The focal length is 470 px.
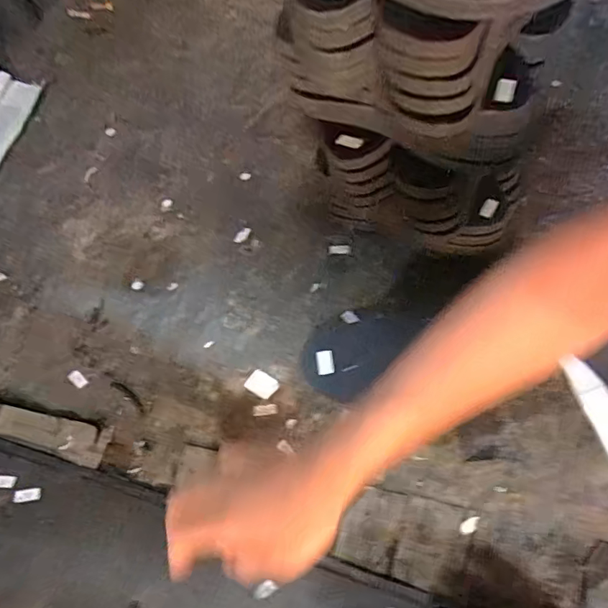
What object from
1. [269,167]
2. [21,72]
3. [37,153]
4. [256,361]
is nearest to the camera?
[256,361]

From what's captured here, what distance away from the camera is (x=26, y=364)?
2.130ft

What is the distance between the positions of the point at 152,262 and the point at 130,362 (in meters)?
0.14

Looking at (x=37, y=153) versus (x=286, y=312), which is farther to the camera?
(x=37, y=153)

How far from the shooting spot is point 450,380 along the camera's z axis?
27.9cm

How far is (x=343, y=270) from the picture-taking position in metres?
0.62

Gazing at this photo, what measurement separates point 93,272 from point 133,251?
0.06 metres

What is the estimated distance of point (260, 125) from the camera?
2.464 feet

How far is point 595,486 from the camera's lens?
16.26 inches

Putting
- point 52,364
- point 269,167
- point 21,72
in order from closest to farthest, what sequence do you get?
point 52,364, point 269,167, point 21,72

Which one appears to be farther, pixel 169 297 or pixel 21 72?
pixel 21 72

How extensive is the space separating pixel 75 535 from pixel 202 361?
22.4cm

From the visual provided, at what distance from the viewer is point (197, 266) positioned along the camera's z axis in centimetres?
67.0

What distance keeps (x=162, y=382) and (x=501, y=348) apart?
434mm

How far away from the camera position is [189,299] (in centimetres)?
64.4

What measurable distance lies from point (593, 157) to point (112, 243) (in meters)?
0.65

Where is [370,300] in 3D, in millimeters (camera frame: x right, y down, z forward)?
(86, 1, 584)

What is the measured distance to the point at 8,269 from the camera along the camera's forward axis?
0.73m

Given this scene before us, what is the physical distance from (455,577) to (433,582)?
2.2 cm

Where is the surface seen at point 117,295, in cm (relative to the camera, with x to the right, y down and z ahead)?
(-22.4, 0.2, 67.5)

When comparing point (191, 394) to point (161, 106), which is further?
point (161, 106)

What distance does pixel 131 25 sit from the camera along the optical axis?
3.097 ft

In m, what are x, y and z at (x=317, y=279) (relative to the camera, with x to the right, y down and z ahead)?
(0.024, -0.024, 0.615)
